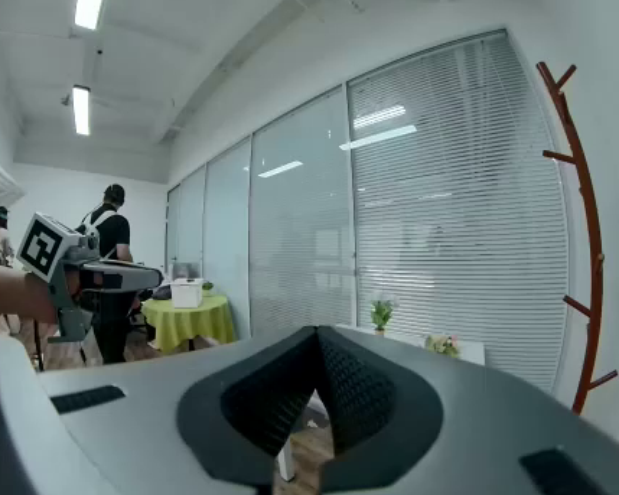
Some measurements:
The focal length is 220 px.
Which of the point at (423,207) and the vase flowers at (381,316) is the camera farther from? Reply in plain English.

Depth comparison of the point at (423,207) and the vase flowers at (381,316): the farther is the point at (423,207).

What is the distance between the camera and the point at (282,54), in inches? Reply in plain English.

The camera is separated from the point at (282,54) by 67.2in.

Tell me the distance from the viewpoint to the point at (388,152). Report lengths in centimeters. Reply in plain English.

In camera coordinates, the point at (388,152) has a depth of 113.3cm.

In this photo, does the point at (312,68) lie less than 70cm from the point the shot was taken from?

No

